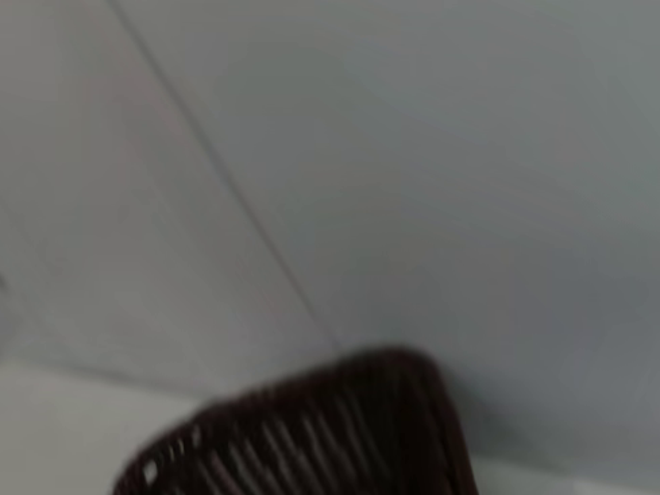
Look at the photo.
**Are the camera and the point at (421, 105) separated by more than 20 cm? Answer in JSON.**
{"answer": true}

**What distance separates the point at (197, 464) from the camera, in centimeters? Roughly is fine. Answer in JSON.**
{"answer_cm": 53}

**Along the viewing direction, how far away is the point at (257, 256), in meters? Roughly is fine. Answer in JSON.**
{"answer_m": 0.49}

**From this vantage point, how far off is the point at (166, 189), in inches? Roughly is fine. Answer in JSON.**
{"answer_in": 19}

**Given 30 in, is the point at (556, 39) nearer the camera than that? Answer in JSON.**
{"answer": true}

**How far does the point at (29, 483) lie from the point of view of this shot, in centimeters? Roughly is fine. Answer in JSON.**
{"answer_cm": 73}

